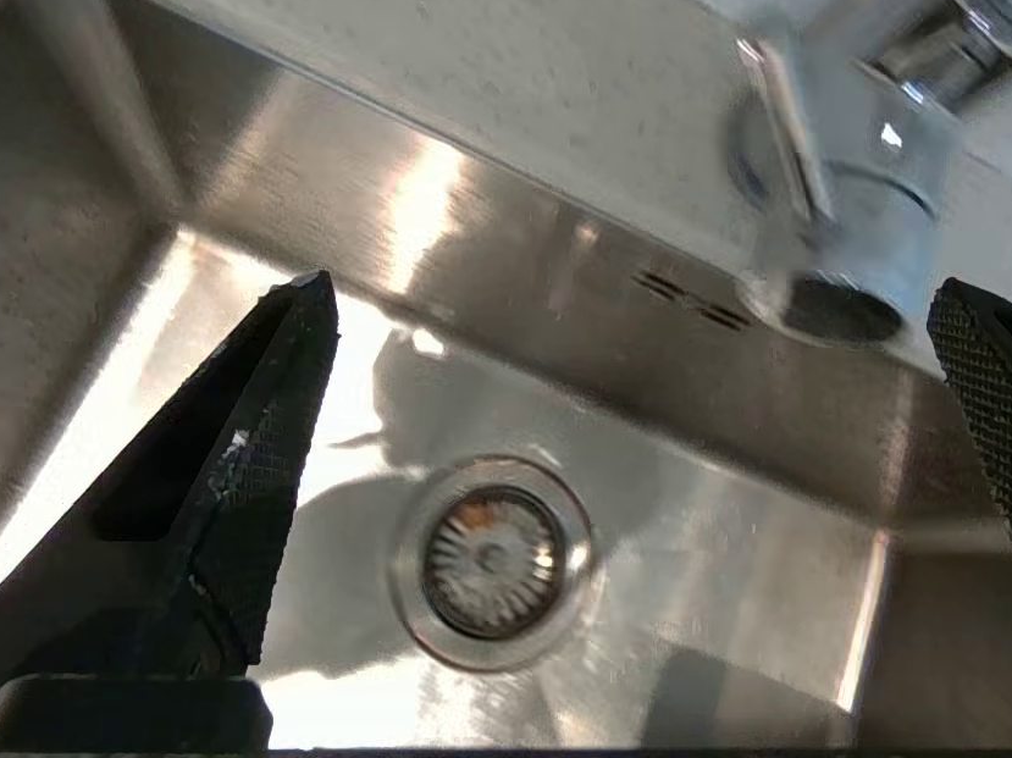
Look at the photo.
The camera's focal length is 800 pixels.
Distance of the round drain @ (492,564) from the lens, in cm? 45.2
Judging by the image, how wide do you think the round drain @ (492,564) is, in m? 0.110
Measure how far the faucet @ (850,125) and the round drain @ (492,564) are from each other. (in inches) 12.9
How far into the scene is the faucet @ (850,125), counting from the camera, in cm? 21.0
